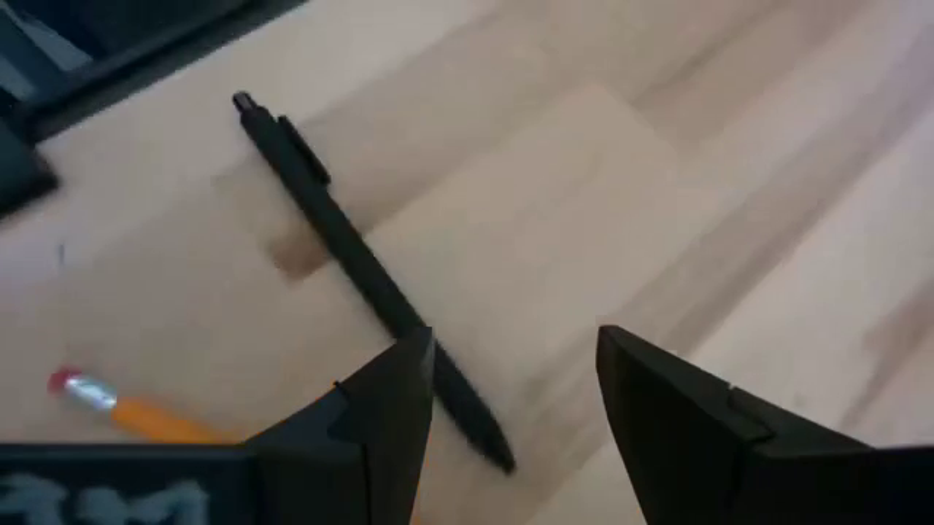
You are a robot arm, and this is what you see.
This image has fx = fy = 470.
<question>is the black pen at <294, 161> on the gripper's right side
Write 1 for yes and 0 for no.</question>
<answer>0</answer>
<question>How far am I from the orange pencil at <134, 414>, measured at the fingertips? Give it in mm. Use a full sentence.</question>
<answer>Right now, the orange pencil at <134, 414> is 103 mm from the gripper tips.</answer>
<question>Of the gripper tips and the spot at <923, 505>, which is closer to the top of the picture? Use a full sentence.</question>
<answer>The gripper tips are closer to the top edge than the spot at <923, 505>.</answer>
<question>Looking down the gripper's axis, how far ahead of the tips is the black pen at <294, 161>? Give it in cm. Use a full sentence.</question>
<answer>Only counting the approach direction, the black pen at <294, 161> is forward of the fingertip plane by 5.1 cm.</answer>
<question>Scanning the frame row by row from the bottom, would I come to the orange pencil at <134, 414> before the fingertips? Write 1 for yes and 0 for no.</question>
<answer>1.</answer>
